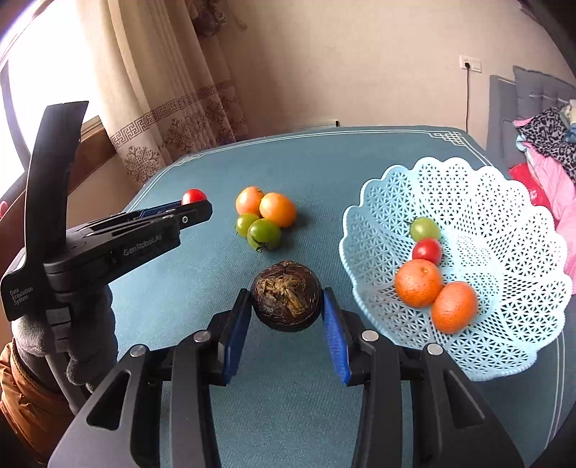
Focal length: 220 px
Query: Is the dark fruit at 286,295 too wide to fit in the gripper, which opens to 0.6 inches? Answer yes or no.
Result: Yes.
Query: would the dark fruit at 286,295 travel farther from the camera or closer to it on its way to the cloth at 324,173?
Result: Farther.
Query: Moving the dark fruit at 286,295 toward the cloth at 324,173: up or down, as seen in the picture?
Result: Up.
